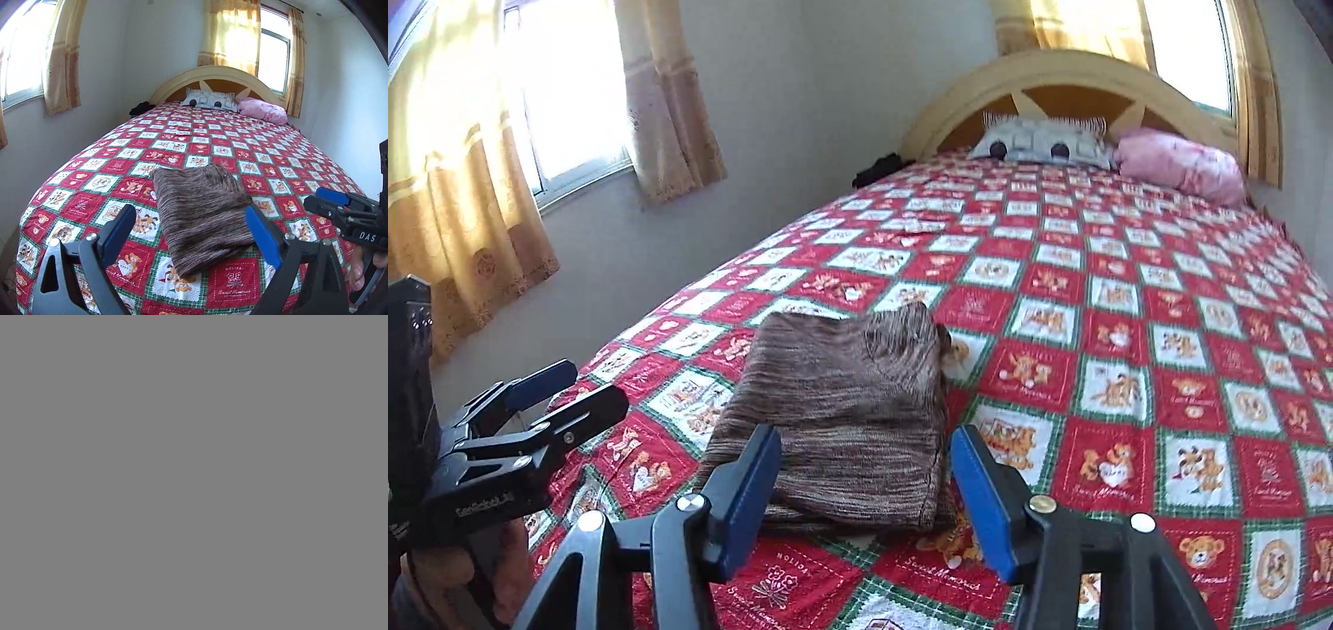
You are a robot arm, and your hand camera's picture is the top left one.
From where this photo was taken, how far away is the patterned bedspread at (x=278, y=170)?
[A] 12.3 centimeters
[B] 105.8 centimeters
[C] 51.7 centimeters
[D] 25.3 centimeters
[C]
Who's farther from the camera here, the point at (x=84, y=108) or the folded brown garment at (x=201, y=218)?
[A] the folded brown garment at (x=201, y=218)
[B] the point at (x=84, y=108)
[B]
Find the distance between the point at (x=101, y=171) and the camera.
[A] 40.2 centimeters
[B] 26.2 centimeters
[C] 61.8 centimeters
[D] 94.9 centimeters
[A]
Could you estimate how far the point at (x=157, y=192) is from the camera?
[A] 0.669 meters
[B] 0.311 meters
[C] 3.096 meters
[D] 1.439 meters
[B]
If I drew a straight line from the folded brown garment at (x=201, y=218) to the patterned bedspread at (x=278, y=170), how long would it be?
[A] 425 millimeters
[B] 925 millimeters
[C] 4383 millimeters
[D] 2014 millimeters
[A]
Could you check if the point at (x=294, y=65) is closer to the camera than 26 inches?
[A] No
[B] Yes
[A]
